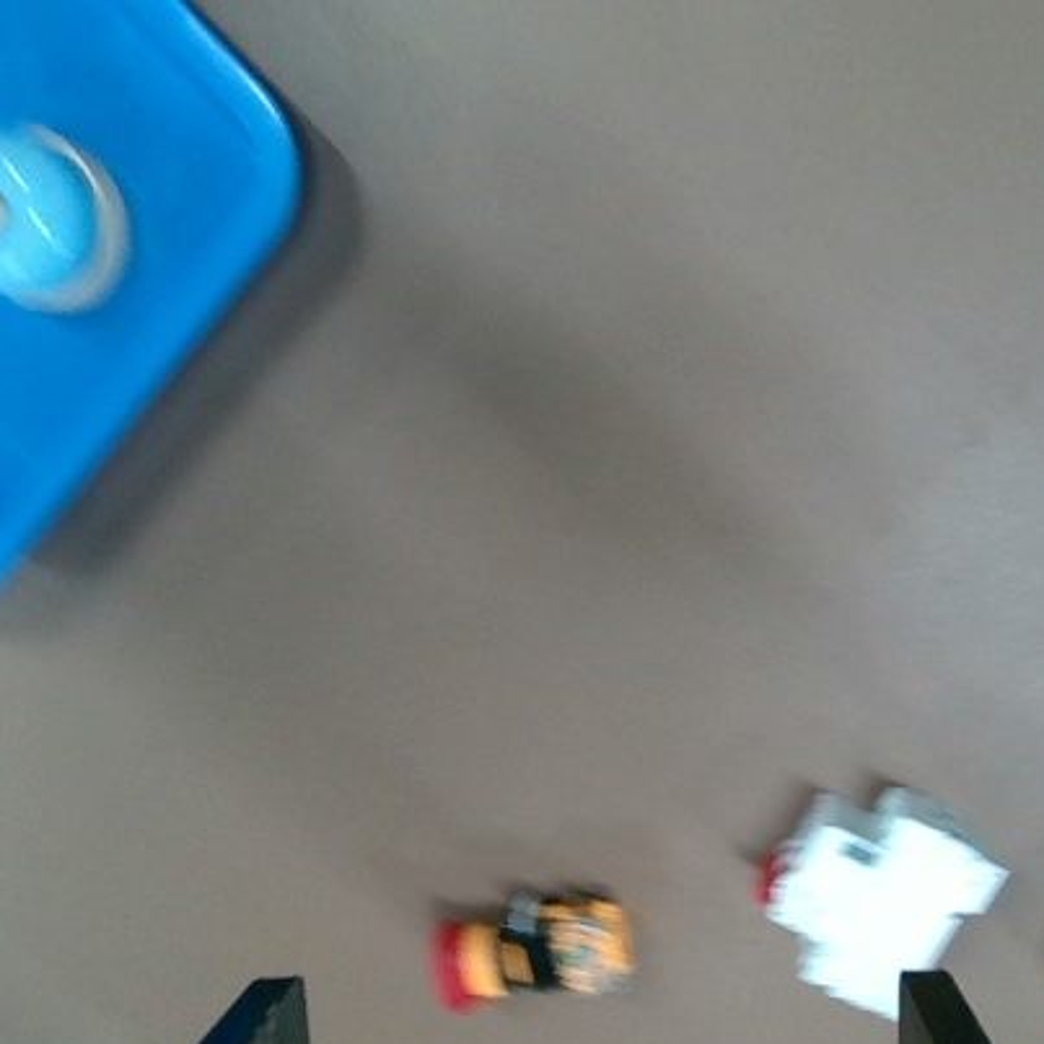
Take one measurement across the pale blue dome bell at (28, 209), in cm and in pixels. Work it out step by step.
Actual size ≈ 6.4 cm
Edges: (28, 128), (28, 306)
Size in pixels = 306 − 128 = 178 px
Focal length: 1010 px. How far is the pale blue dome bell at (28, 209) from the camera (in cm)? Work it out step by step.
Distance = focal length × actual size / size in pixels = 1010 × 6.4 / 178 = 36.3 cm
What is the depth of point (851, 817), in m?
0.391
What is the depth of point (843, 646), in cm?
39.2
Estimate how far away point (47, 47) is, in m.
0.383
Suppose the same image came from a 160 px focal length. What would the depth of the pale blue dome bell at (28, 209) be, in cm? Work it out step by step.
Distance = focal length × actual size / size in pixels = 160 × 6.4 / 178 = 5.8 cm
